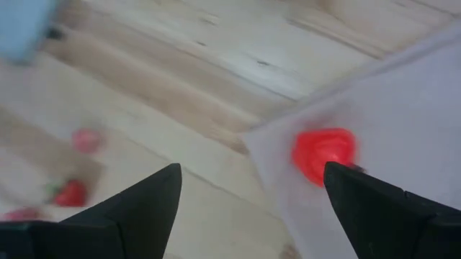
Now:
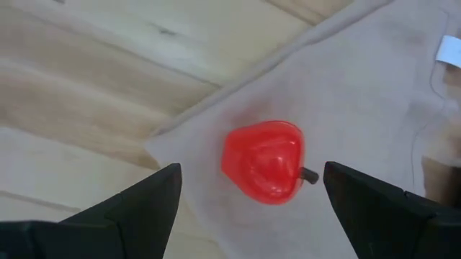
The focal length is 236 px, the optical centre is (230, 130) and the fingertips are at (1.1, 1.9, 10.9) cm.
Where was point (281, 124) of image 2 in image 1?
[338, 130]
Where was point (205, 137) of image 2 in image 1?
[282, 136]
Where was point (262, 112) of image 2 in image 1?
[329, 121]
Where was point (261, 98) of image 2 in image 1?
[329, 111]
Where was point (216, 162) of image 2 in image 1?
[289, 154]
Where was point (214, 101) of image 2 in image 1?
[292, 111]
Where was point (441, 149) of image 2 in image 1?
out of view
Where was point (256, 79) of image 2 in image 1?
[325, 97]
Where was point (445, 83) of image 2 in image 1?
out of view
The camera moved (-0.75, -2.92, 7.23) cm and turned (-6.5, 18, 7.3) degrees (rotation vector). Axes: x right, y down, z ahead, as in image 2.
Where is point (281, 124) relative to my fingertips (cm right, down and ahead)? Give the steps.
Same point in image 1: (338, 130)
Lens distortion: small
With the camera's turn undone = (338, 130) rotated by (6.5, -18, -7.3) degrees = (256, 96)
Disparity in y = 96 − 124 = -28 px
Pixels from centre = 96 − 130 = -34 px
Depth = (focal length × move down − pixels from centre × move ahead) ÷ disparity = (236 × (-2.92) − (-34) × 7.23) ÷ (-28) = (-689.12 − (-245.82)) ÷ (-28) = -443.3 ÷ (-28) = 15.8 cm
Right of the camera = (x − centre x) × depth ÷ focal length = (281 − 230) × 15.8 ÷ 236 = 3.4 cm
Down from the camera = (y − centre y) × depth ÷ focal length = (124 − 130) × 15.8 ÷ 236 = -0.4 cm
From the fingertips = (right, down, depth) − fingertips = (3.4, -0.4, 15.8) − (1.1, 1.9, 10.9) = (2.3, -2.3, 4.9) cm
Between the fingers? no
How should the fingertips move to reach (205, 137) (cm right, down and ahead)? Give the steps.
Same point in image 1: (282, 136)
Lens distortion: small
With the camera's turn undone = (282, 136) rotated by (6.5, -18, -7.3) degrees = (206, 107)
Disparity in y = 107 − 137 = -30 px
Pixels from centre = 107 − 130 = -23 px
Depth = (focal length × move down − pixels from centre × move ahead) ÷ disparity = (236 × (-2.92) − (-23) × 7.23) ÷ (-30) = (-689.12 − (-166.29)) ÷ (-30) = -522.83 ÷ (-30) = 17.4 cm
Right of the camera = (x − centre x) × depth ÷ focal length = (205 − 230) × 17.4 ÷ 236 = -1.8 cm
Down from the camera = (y − centre y) × depth ÷ focal length = (137 − 130) × 17.4 ÷ 236 = 0.5 cm
From the fingertips = (right, down, depth) − fingertips = (-1.8, 0.5, 17.4) − (1.1, 1.9, 10.9) = (-2.9, -1.4, 6.5) cm
Between the fingers? no
